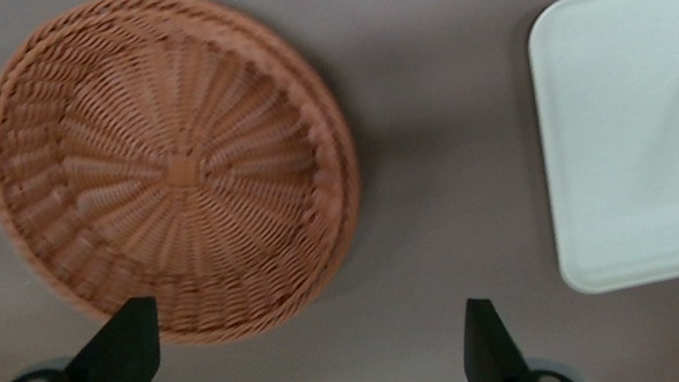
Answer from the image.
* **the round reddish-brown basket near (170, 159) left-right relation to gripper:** left
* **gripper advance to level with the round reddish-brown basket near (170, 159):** 27.6 cm
